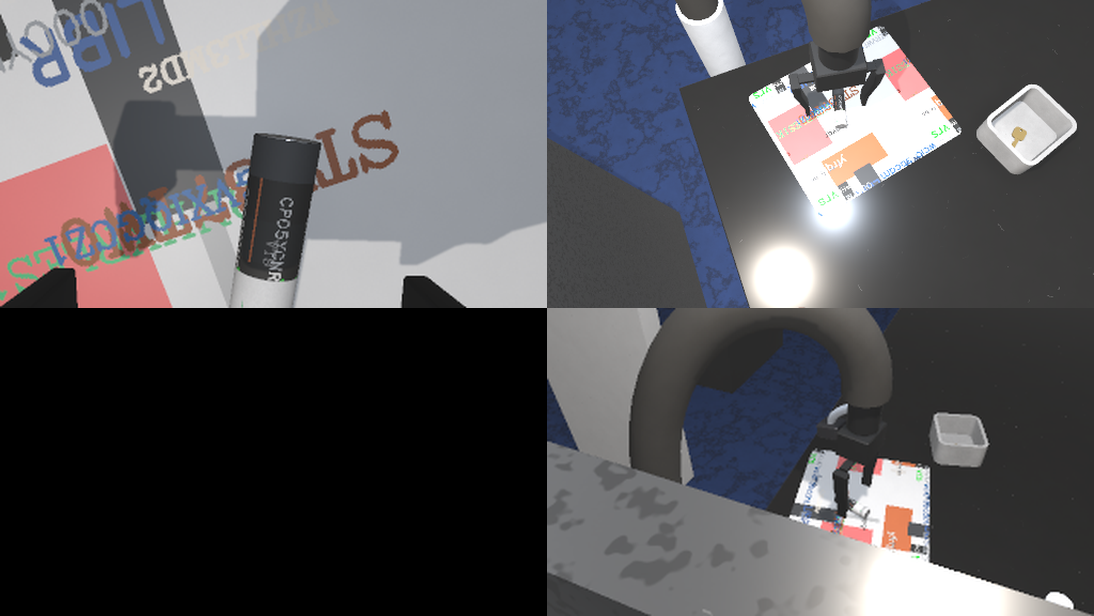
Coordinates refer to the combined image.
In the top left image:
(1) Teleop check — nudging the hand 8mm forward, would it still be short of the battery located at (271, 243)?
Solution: Yes.
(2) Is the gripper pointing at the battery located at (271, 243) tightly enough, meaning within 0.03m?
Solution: Yes.
